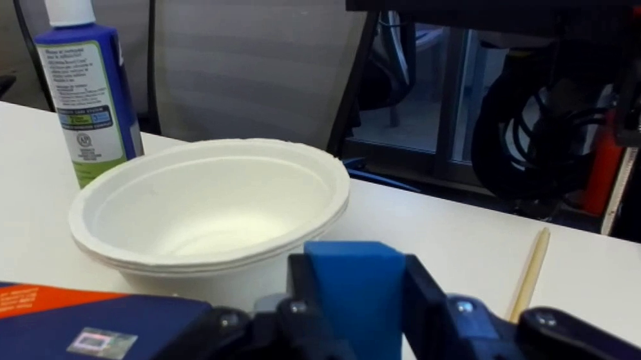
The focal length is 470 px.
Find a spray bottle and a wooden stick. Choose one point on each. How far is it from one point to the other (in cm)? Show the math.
Spray bottle: pixel (91, 110), depth ≈ 30.5 cm
Wooden stick: pixel (531, 274), depth ≈ 27.8 cm
Difference across the image ≈ 28.8 cm
Depth difference = 30.5 - 27.8 = 2.7 cm
Total distance = √(difference across the image² + depth difference²) = √(28.8² + 2.7²) = 28.9 cm
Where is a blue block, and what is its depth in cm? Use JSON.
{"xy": [359, 310], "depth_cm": 16.5}
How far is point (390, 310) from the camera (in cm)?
16.4
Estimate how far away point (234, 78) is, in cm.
68.9
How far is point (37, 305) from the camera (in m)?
0.210
